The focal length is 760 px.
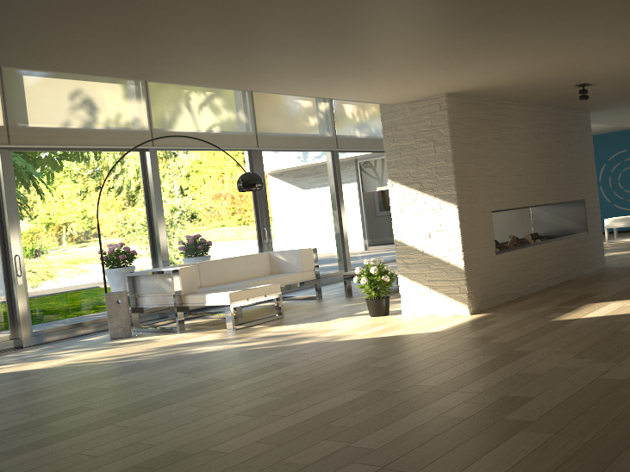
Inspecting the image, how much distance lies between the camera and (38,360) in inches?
271

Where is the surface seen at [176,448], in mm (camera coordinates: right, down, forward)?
(-635, 972, 3486)

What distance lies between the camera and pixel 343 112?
488 inches

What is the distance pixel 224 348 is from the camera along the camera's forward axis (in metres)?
6.36

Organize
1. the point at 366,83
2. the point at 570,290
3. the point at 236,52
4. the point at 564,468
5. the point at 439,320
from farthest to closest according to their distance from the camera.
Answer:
1. the point at 570,290
2. the point at 439,320
3. the point at 366,83
4. the point at 236,52
5. the point at 564,468

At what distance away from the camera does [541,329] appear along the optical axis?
5580 millimetres

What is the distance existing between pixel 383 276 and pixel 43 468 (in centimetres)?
432

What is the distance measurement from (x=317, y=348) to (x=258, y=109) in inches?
223

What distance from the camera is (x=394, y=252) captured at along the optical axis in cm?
1353

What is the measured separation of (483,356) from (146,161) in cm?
565

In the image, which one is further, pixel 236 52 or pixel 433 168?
pixel 433 168

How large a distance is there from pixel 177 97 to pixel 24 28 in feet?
20.7

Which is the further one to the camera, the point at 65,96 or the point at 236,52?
the point at 65,96

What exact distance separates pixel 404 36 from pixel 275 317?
13.7ft

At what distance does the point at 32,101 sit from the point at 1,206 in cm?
115

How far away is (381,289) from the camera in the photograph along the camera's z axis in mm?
7271

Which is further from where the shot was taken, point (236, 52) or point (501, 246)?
point (501, 246)

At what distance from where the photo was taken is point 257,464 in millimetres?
3111

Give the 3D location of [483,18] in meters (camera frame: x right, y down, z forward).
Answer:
(0.91, -1.18, 4.15)

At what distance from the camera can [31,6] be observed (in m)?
3.09

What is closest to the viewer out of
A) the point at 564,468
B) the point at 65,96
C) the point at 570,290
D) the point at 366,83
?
the point at 564,468

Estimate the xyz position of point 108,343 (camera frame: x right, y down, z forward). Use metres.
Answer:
(-2.05, 1.06, 7.56)

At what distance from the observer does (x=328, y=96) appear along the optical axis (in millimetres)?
6116
